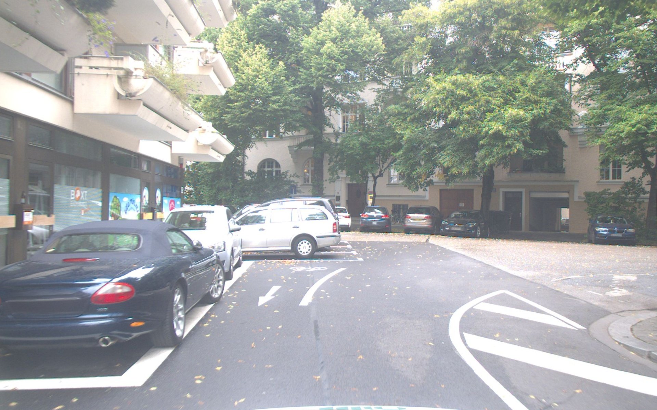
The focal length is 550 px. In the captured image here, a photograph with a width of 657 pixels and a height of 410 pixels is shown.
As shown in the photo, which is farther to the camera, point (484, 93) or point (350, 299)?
point (484, 93)

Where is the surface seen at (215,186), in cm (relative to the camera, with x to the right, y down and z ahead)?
(-880, -112, 4089)

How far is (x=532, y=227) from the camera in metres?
38.3

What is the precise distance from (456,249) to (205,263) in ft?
41.6

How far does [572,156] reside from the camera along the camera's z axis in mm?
35923

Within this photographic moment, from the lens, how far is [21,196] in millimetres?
9811

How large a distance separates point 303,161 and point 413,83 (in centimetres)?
1645

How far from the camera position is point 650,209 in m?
28.8

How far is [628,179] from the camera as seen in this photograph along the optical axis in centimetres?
3451

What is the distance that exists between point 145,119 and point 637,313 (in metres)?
10.3

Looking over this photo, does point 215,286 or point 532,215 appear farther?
point 532,215

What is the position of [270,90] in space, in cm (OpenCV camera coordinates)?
(-334, -564, 2929)

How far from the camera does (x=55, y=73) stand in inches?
316

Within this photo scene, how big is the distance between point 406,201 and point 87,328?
121ft

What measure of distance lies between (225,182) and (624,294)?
3135cm

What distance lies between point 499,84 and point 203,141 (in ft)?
50.1

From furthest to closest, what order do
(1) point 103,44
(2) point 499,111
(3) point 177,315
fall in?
(2) point 499,111 > (1) point 103,44 > (3) point 177,315

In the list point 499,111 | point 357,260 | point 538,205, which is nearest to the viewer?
point 357,260

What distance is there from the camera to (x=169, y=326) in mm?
5448

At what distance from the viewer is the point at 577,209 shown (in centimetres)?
3570

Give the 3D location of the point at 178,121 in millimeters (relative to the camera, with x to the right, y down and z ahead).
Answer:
(-4170, -2058, 14815)

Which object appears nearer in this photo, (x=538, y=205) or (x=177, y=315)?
(x=177, y=315)

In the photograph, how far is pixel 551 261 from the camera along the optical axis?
606 inches
